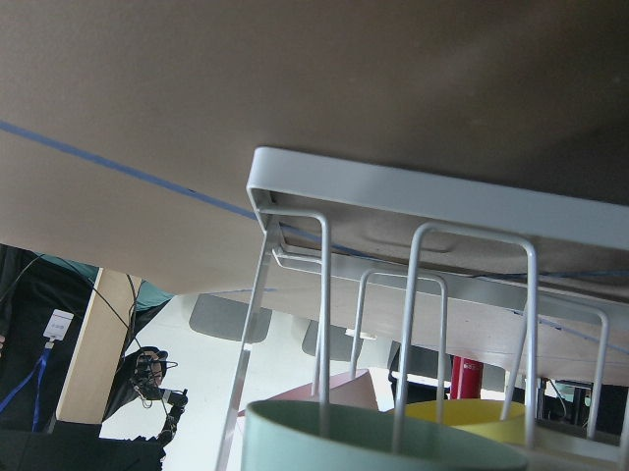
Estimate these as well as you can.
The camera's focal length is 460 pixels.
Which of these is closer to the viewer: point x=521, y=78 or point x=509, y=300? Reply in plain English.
point x=521, y=78
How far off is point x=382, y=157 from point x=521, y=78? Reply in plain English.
5.2 cm
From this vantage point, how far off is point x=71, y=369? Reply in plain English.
Roughly 105.6 cm.
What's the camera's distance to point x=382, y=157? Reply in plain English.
14.2 cm or so.
